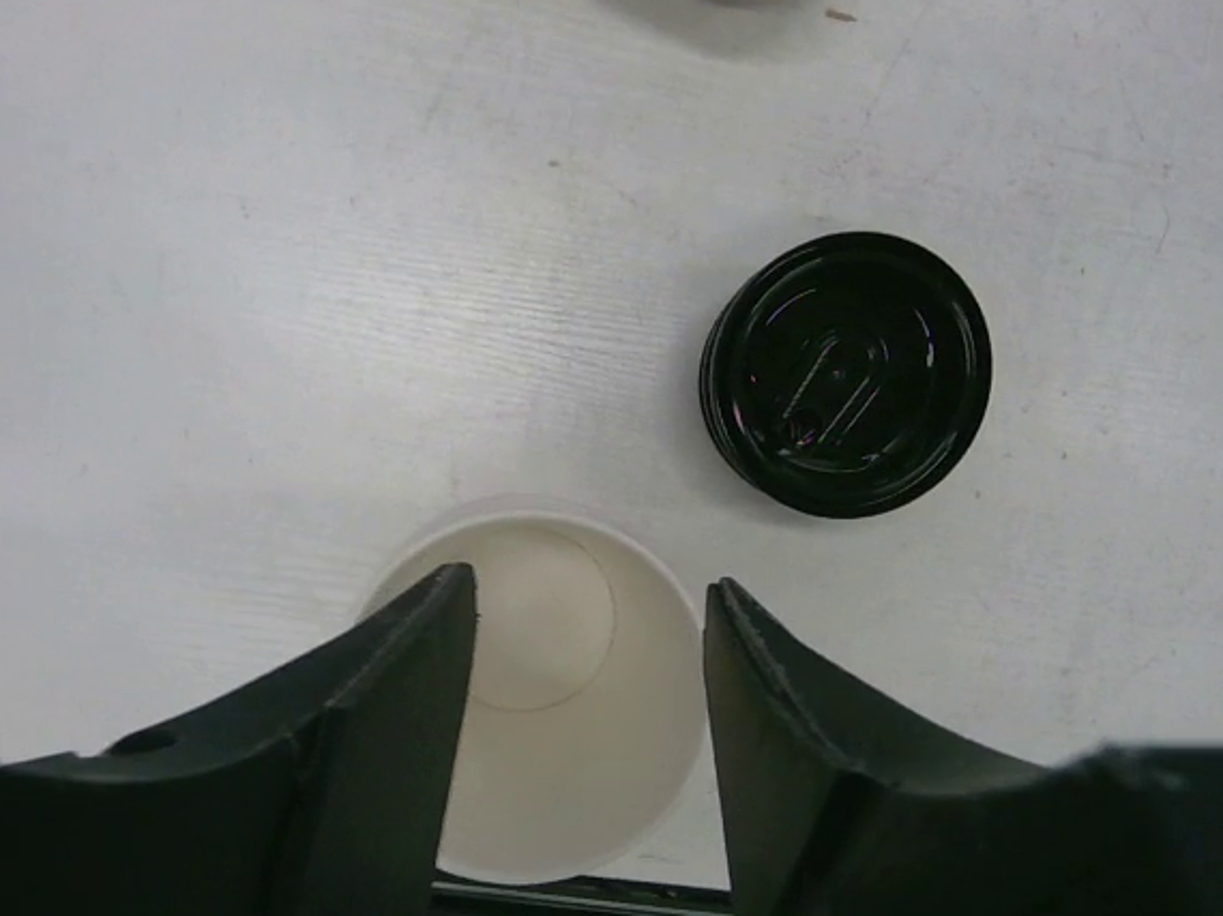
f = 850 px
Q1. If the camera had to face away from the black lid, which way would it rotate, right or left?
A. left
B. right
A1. A.

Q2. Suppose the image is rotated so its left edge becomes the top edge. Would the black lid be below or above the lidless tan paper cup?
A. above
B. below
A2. B.

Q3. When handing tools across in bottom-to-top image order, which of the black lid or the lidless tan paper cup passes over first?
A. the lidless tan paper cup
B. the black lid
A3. A.

